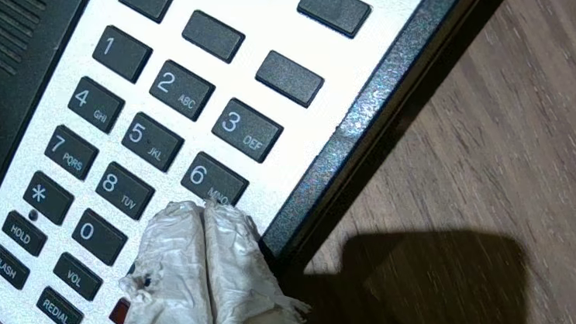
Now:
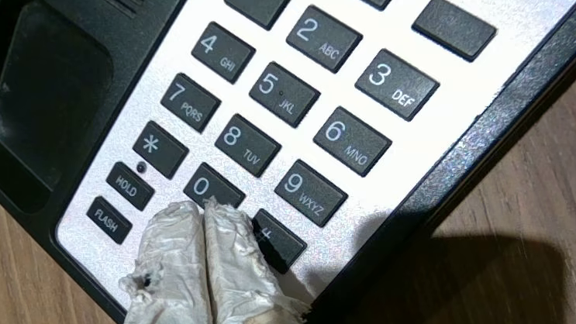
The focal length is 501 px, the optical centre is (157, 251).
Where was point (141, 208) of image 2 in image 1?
[36, 254]
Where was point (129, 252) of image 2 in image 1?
[29, 296]
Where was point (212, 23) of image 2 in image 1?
[84, 78]
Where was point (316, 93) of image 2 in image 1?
[179, 140]
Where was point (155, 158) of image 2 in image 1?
[44, 206]
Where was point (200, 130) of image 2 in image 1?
[82, 178]
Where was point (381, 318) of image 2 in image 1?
out of view
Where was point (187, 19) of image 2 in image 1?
[63, 74]
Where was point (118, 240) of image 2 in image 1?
[18, 286]
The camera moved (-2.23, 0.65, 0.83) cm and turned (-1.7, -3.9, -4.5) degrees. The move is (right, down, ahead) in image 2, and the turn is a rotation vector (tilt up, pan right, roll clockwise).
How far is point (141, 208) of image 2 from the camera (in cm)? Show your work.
Match in image 1: (36, 254)
Lens distortion: small
With the camera's turn undone = (36, 254) rotated by (1.7, 3.9, 4.5) degrees = (72, 231)
Parallax in x = 72 - 141 = -69 px
Pixels from centre = 72 - 157 = -85 px
Depth = (focal length * move right - pixels from centre * move ahead) / parallax = (501 * (-2.23) - (-85) * 0.83) / (-69) = (-1117.23 - (-70.55)) / (-69) = -1046.68 / (-69) = 15.2 cm
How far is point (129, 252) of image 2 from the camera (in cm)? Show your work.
Match in image 1: (29, 296)
Lens distortion: small
With the camera's turn undone = (29, 296) rotated by (1.7, 3.9, 4.5) degrees = (62, 272)
Parallax in x = 62 - 129 = -67 px
Pixels from centre = 62 - 157 = -95 px
Depth = (focal length * move right - pixels from centre * move ahead) / parallax = (501 * (-2.23) - (-95) * 0.83) / (-67) = (-1117.23 - (-78.85)) / (-67) = -1038.38 / (-67) = 15.5 cm
